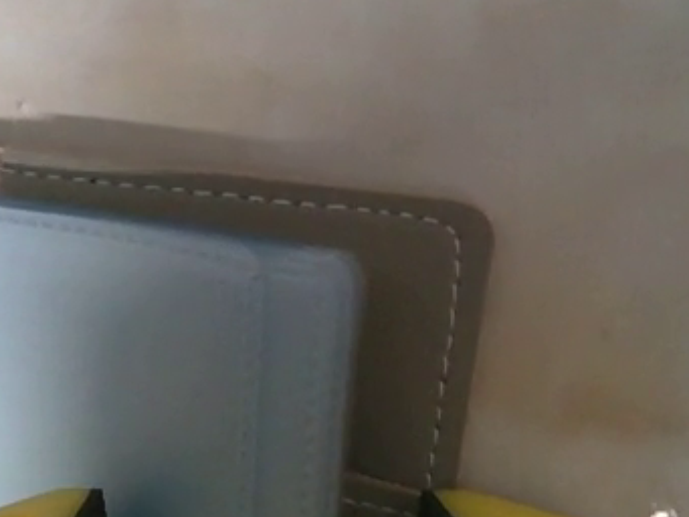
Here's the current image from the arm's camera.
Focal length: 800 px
<question>Camera distance of the surface at (459, 176)? Tell me briefly.</question>
<answer>I'd estimate 92mm.</answer>
<question>the depth at the surface at (447, 186)? Tell me briefly.</question>
<answer>Close to 92mm.</answer>
<question>Tell me the distance from the viewpoint to the surface at (498, 97). Tell me briefly.</question>
<answer>89mm.</answer>
<question>Depth to the surface at (63, 211), please. Tell me briefly.</question>
<answer>Somewhere near 92mm.</answer>
<question>Estimate how far from the lens the surface at (593, 21) is. Tell me briefly.</question>
<answer>87mm, roughly.</answer>
<question>From this vantage point, how far off is the surface at (494, 53)? Tell me briefly.</question>
<answer>The depth is 88mm.</answer>
